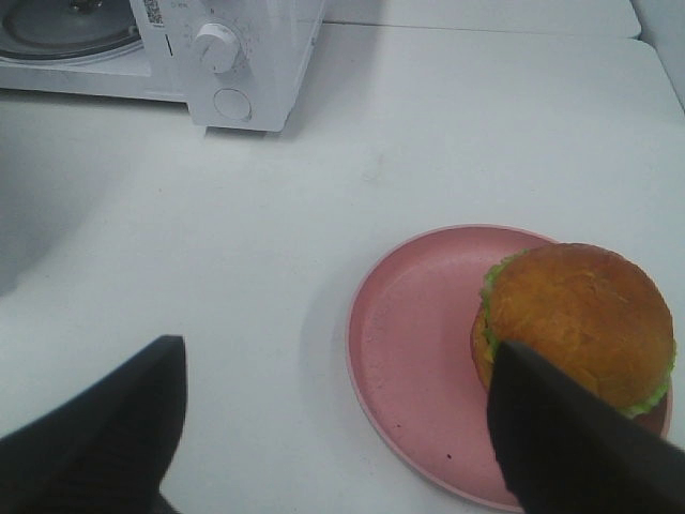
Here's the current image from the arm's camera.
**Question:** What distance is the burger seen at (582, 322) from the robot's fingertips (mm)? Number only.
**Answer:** 184

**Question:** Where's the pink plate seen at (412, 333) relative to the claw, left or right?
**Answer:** right

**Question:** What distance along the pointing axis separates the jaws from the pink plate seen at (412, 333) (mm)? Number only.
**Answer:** 239

